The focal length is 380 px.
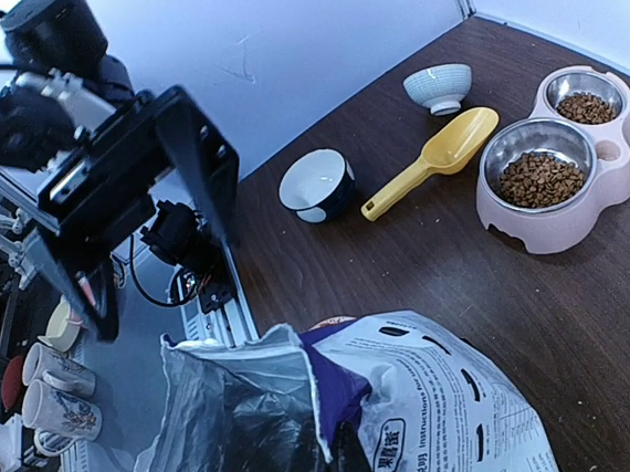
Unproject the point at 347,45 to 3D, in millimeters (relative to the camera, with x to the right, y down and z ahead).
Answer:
(65, -387, 696)

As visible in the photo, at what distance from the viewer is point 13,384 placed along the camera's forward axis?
5.004ft

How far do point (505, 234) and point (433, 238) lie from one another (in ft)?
0.301

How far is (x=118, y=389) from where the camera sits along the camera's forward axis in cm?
60.1

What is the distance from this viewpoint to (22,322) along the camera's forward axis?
2.202 m

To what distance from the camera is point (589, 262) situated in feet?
1.089

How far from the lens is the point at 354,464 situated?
0.068 metres

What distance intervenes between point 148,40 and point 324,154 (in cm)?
37.5

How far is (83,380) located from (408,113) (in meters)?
0.803

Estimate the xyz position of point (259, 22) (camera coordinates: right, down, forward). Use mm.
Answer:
(-104, -391, 607)

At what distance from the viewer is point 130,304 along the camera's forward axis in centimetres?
72.0

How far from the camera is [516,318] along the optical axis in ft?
1.145

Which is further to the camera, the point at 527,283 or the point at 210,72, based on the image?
the point at 210,72

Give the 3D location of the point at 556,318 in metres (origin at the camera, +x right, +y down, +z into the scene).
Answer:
(0.248, 0.086, 0.325)

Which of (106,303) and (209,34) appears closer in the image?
(106,303)

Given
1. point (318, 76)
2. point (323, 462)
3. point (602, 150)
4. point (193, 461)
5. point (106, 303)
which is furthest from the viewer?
point (318, 76)

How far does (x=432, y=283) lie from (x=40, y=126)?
40.5 cm

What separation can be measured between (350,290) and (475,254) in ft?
0.537

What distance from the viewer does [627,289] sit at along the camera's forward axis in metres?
0.294

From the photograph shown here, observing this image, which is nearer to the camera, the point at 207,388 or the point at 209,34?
the point at 207,388

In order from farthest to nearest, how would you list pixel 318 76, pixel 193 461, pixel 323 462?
pixel 318 76 > pixel 193 461 > pixel 323 462

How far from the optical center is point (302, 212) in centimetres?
51.7

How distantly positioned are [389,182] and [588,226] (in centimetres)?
28.9
